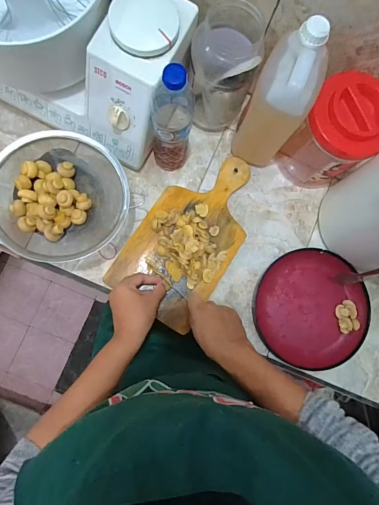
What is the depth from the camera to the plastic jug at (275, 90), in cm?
53.6
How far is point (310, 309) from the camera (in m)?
0.590
